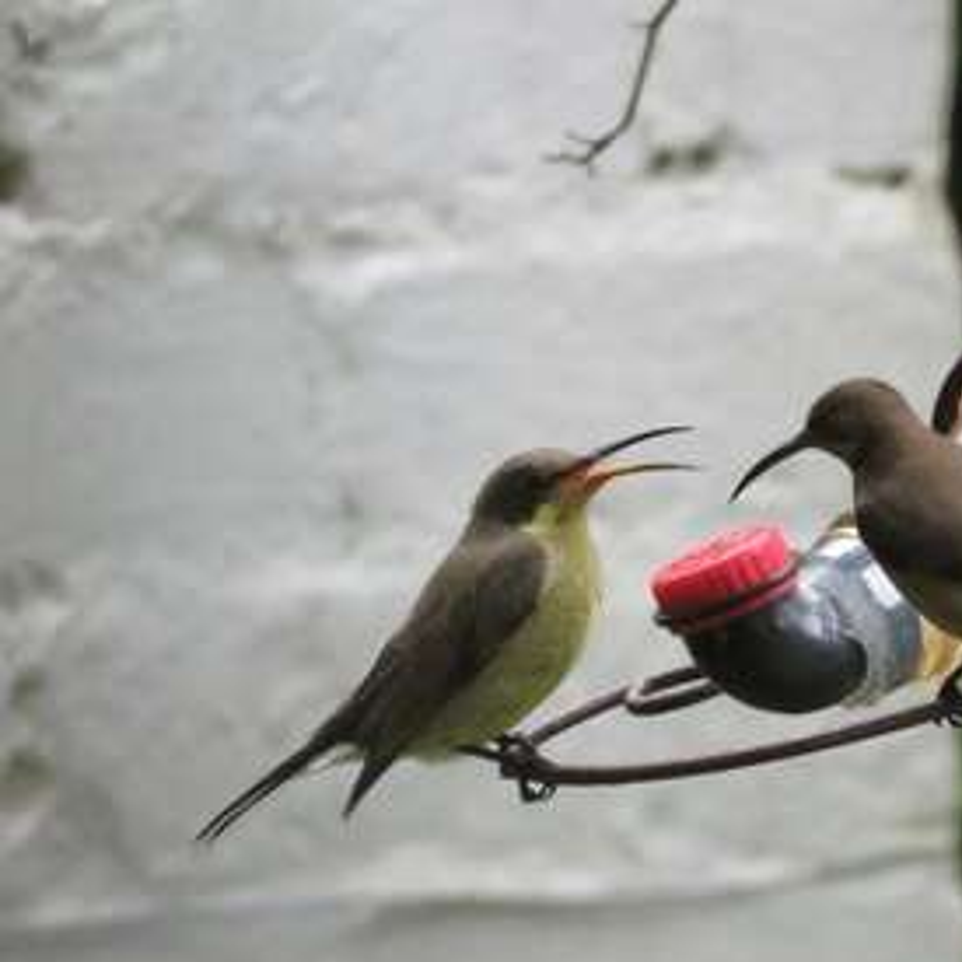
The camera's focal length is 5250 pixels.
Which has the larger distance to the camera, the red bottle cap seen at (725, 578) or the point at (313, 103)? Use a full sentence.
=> Of the red bottle cap seen at (725, 578) and the point at (313, 103), the more remote from the camera is the point at (313, 103).
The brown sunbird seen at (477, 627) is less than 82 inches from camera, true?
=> yes
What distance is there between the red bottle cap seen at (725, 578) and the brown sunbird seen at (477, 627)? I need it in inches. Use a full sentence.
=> The straight-line distance between the red bottle cap seen at (725, 578) and the brown sunbird seen at (477, 627) is 4.8 inches.
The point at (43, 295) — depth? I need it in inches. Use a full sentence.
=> The range from the camera to the point at (43, 295) is 52.0 inches.
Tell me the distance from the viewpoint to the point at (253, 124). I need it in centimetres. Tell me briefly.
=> The point at (253, 124) sits 134.2 centimetres from the camera.
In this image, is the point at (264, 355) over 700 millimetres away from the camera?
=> yes
